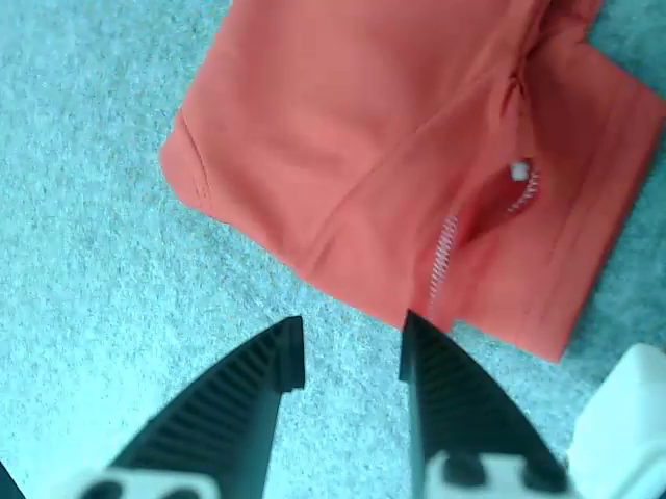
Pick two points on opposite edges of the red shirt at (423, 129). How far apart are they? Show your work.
Actual span ≈ 20.5 cm
Edge pixels: (219, 33), (621, 222)
Span in the image = √((621 - 219)² + (222 - 33)²) = 444 px
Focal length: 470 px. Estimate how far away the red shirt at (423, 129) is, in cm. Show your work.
Distance = focal length × actual span / span in the image = 470 × 20.5 / 444 = 21.7 cm
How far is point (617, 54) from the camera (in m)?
0.172
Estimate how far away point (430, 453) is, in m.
0.081
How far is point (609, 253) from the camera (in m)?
0.180
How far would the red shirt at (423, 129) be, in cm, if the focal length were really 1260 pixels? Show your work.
Distance = focal length × actual span / span in the image = 1260 × 20.5 / 444 = 58.2 cm
